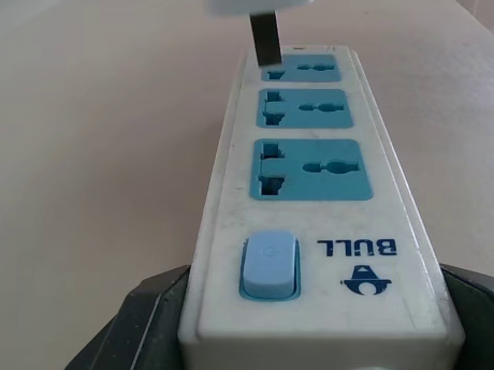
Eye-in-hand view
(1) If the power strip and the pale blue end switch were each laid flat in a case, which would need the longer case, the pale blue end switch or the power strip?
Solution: the power strip
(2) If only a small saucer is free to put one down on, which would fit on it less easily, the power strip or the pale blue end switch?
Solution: the power strip
